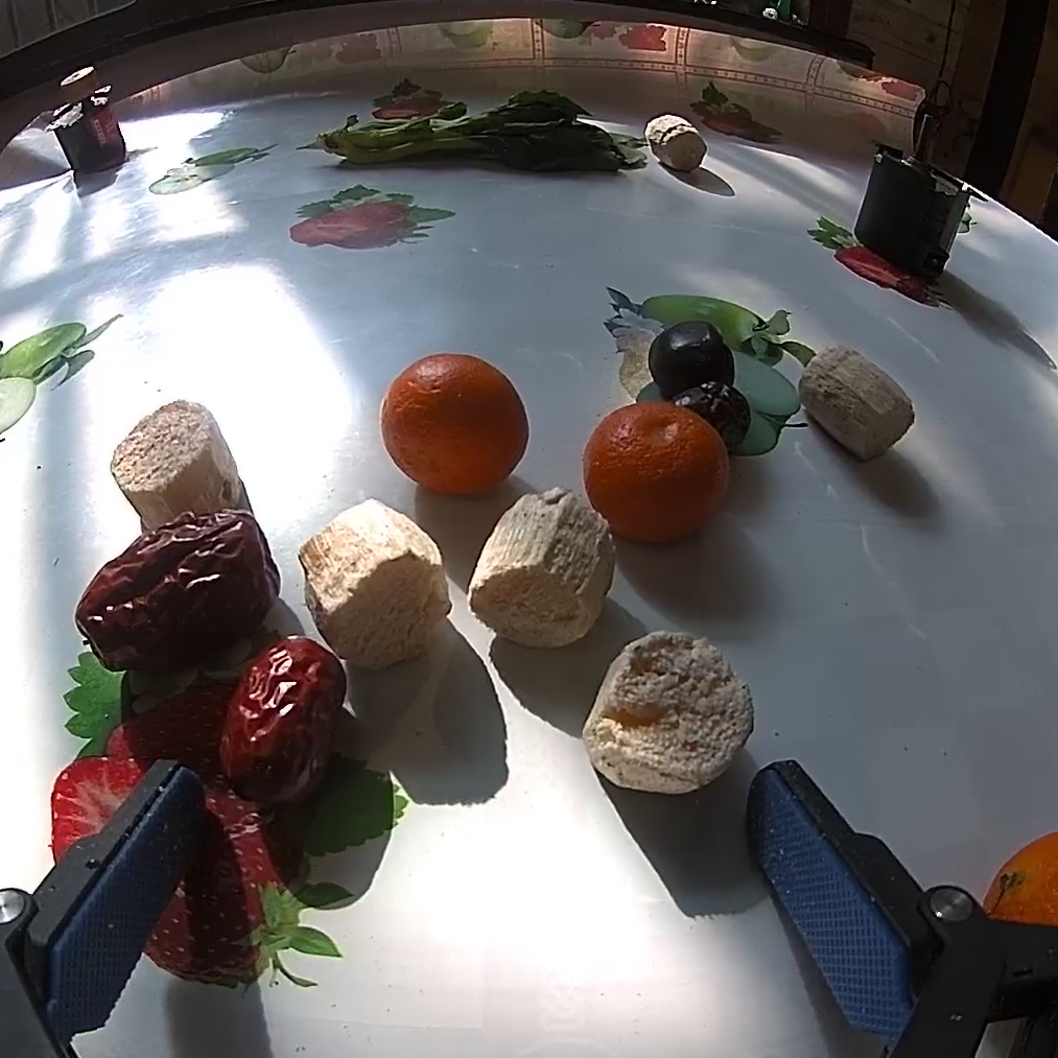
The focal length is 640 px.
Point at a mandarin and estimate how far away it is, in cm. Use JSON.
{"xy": [658, 472], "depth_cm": 12.8}
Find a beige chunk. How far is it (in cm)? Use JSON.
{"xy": [374, 570], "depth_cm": 10.8}
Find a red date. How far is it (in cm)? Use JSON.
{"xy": [286, 703], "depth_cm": 10.1}
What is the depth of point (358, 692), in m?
0.12
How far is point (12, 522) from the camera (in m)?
0.15
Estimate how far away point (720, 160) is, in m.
0.34
